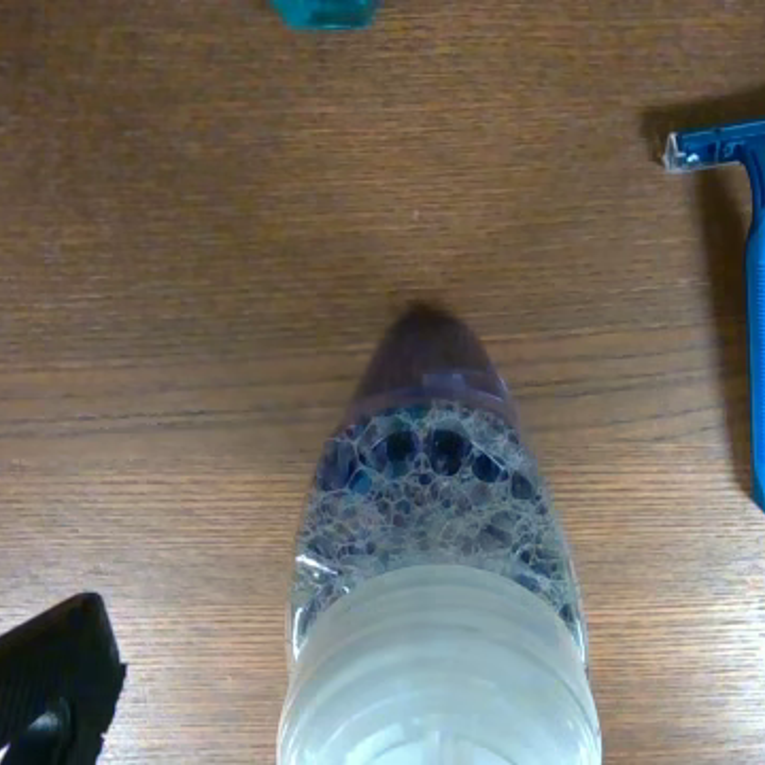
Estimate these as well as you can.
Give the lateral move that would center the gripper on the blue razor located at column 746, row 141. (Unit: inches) right 3.0
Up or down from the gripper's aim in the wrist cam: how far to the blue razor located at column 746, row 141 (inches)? up 2.0
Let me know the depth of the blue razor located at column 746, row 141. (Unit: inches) 7.1
